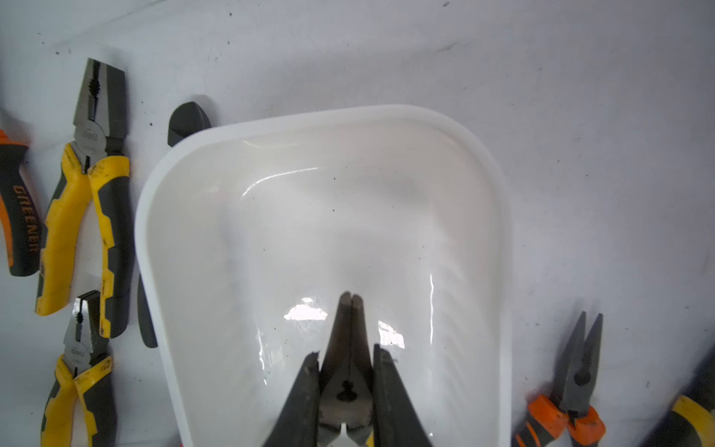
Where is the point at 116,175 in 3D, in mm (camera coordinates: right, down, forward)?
(-152, -29, 164)

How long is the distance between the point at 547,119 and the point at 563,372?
0.155 meters

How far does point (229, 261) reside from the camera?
17.8 centimetres

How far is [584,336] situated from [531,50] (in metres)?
0.172

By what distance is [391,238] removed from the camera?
168 mm

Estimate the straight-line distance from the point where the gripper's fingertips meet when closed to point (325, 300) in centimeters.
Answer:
8.5

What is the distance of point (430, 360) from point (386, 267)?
7.4cm

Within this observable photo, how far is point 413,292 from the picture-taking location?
0.572ft

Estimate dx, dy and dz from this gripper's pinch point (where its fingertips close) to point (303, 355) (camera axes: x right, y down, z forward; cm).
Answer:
(-3.3, 4.1, 9.1)

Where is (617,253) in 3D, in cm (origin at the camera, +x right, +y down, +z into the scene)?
(17.7, 1.8, 16.4)

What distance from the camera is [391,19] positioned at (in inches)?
5.83

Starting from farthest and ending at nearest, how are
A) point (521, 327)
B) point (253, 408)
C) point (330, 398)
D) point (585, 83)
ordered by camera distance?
1. point (253, 408)
2. point (521, 327)
3. point (585, 83)
4. point (330, 398)

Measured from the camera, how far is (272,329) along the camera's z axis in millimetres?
185

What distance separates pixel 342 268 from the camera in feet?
0.570

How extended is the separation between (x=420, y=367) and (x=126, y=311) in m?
0.224

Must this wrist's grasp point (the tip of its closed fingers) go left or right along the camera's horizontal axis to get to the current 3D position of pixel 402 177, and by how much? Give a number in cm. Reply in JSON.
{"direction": "right", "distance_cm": 3.5}

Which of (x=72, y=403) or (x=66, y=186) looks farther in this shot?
(x=72, y=403)

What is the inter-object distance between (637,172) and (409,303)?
16.0 centimetres

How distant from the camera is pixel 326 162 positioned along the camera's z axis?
0.535ft

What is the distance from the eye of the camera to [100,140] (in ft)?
0.514

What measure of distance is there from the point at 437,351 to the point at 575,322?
9.5 centimetres

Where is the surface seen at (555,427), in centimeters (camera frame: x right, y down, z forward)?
(14.2, 12.9, 17.0)

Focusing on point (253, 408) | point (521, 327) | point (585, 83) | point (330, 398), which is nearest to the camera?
point (330, 398)

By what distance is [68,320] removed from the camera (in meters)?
0.199

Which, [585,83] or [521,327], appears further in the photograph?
[521,327]

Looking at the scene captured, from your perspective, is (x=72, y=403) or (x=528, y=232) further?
(x=72, y=403)

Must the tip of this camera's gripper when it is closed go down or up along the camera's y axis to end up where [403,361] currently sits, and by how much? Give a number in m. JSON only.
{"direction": "down", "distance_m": 0.044}
